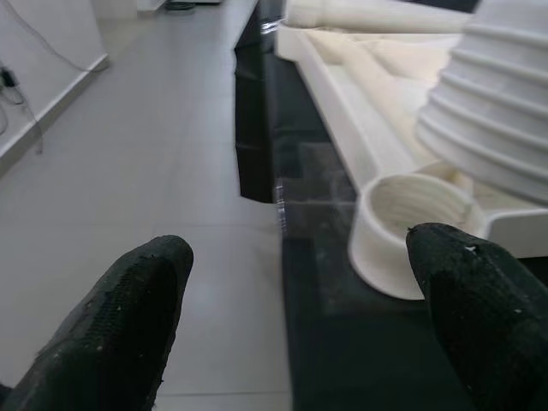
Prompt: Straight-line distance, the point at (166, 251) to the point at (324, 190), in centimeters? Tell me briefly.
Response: Just about 15.1 cm.

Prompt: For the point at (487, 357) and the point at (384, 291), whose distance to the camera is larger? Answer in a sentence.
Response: The point at (384, 291) is the more distant one.

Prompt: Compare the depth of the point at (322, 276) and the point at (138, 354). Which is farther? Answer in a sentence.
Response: I think the point at (322, 276).

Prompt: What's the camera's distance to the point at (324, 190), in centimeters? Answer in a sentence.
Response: I'd estimate 22.4 cm.

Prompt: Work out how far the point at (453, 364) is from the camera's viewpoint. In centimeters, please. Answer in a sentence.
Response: It's roughly 7.4 cm from the lens.

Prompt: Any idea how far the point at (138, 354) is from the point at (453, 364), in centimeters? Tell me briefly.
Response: About 6.5 cm, straight-line.

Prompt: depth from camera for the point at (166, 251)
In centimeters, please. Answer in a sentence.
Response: Its depth is about 8.5 cm.

